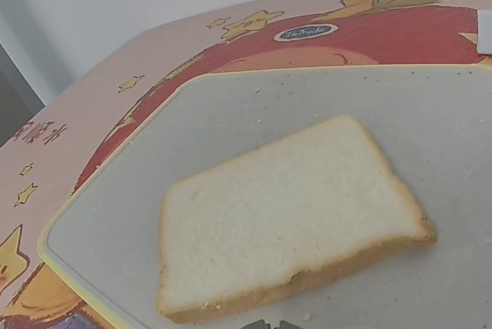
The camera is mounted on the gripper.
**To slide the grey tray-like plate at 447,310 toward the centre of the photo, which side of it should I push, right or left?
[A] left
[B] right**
B

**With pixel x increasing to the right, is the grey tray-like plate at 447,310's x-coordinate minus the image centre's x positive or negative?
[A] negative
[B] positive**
B

